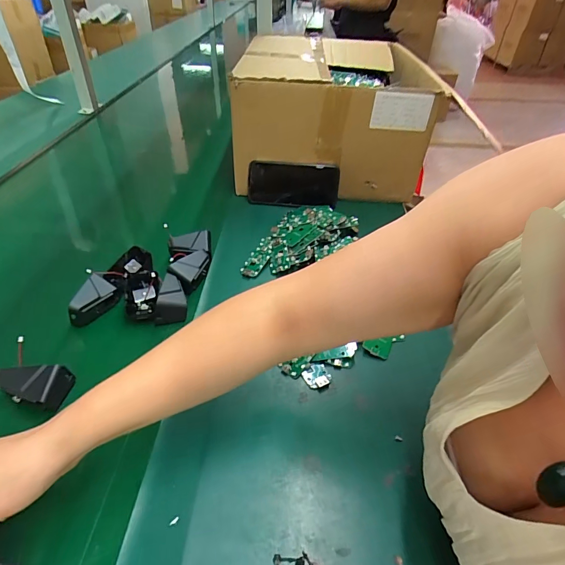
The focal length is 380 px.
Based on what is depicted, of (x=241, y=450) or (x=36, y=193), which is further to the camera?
(x=36, y=193)

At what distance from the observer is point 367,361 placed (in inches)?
18.06

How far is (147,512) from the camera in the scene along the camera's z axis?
32.7cm

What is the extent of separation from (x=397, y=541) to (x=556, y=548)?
16.9 centimetres

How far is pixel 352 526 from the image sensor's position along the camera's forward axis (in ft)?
1.07

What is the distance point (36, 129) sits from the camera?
1.19m

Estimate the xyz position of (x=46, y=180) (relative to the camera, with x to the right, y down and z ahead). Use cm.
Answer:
(-80.8, -35.0, 129.0)

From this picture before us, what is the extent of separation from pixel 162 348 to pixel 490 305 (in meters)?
0.25

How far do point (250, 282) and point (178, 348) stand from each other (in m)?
0.27

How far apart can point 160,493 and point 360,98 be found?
2.104 ft

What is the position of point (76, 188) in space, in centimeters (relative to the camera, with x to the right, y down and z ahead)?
(-88.6, -40.3, 161.6)

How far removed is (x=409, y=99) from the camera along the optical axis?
2.128 ft

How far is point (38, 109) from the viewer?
1188 mm

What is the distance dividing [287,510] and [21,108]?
1362 millimetres

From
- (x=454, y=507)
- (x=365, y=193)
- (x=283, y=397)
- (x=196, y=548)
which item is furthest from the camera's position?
(x=365, y=193)

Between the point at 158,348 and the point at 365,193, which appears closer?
the point at 158,348

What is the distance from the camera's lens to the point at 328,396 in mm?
425

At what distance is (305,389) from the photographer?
0.43 meters

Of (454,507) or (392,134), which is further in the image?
(392,134)

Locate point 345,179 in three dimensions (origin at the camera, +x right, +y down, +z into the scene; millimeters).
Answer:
(123, -201, 734)

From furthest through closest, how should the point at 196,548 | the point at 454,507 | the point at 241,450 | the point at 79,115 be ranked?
the point at 79,115, the point at 241,450, the point at 196,548, the point at 454,507

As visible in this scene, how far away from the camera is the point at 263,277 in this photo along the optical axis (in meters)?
0.57

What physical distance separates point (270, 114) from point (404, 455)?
24.09 inches
